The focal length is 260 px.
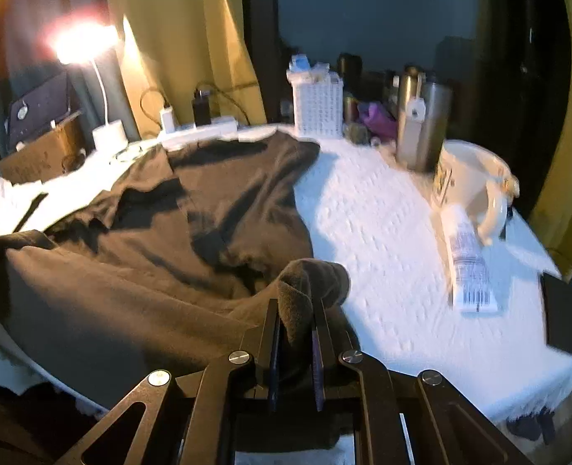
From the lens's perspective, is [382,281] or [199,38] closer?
[382,281]

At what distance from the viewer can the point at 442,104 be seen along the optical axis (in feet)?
0.911

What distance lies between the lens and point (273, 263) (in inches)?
8.88

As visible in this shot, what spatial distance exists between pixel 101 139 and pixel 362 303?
71.2 centimetres

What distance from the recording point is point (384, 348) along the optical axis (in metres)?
0.169

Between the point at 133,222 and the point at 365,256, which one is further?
the point at 133,222

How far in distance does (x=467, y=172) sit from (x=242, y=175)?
307mm

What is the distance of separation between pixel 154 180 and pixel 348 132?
0.363 m

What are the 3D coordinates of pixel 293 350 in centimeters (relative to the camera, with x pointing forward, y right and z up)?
(9.6, 0.3, -4.8)

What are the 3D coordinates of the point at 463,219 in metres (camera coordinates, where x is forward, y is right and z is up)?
(0.224, 0.189, 0.016)

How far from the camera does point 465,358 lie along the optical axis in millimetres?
148

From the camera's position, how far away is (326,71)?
0.393 meters

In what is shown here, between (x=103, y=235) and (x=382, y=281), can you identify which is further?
(x=103, y=235)

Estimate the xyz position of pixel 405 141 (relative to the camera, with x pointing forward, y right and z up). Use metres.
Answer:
(0.333, 0.177, 0.137)

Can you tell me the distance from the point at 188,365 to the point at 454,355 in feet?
0.628

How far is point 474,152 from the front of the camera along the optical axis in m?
0.268

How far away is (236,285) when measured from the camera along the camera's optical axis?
0.219 meters

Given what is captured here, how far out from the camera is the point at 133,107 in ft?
1.702

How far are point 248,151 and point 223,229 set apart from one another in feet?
0.705

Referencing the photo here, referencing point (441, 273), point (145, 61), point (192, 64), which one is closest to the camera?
point (441, 273)

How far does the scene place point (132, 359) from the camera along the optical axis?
0.372ft

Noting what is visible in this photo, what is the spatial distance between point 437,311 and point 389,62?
70.1cm

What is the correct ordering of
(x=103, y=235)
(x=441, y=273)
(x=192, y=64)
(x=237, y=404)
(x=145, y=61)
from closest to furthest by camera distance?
(x=237, y=404) → (x=441, y=273) → (x=103, y=235) → (x=145, y=61) → (x=192, y=64)
